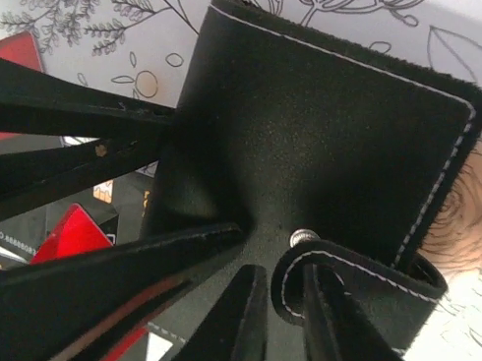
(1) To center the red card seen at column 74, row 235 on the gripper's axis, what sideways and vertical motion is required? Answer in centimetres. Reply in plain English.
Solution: To center the red card seen at column 74, row 235 on the tool axis, the gripper moves 8.4 centimeters left and 3.2 centimeters down.
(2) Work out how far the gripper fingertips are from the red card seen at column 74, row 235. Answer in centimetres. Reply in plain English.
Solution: Straight-line range from the fingertips to the red card seen at column 74, row 235: 10.5 centimeters.
